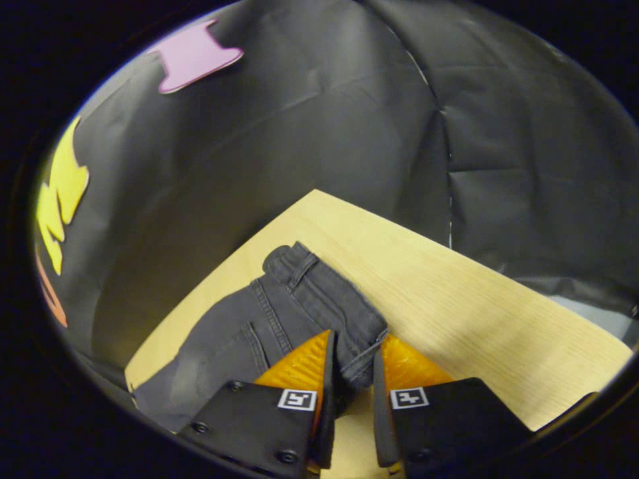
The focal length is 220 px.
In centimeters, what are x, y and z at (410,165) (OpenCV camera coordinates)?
(20.8, -20.1, 44.3)

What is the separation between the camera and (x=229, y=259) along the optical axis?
41.0 cm

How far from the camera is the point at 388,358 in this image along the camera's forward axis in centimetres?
9.3

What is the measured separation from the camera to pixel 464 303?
0.368 ft

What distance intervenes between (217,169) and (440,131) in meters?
0.537

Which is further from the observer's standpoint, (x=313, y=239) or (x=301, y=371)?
(x=313, y=239)

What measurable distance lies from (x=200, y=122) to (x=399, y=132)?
1.374 ft

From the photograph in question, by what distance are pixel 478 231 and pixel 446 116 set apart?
1.493 feet

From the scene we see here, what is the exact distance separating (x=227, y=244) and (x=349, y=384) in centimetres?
39.9

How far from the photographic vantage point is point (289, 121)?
357mm

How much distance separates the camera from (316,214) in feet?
1.089

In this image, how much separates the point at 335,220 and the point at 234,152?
0.821 feet

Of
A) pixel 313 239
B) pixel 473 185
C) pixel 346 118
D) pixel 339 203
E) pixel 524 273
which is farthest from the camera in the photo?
pixel 524 273

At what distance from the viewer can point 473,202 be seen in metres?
0.533

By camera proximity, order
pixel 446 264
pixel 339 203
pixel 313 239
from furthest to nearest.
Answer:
pixel 339 203 > pixel 313 239 > pixel 446 264

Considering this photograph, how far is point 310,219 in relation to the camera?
329 millimetres

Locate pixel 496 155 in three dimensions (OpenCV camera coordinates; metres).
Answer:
(0.464, -0.270, 0.381)

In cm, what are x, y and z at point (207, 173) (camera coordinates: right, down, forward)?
(-21.5, -13.8, 34.3)

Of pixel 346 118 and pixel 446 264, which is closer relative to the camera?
pixel 446 264

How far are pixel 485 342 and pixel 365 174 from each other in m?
0.429

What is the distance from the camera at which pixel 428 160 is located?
46.4 centimetres

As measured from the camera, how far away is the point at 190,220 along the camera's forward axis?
0.366 meters

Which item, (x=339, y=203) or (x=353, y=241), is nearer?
(x=353, y=241)
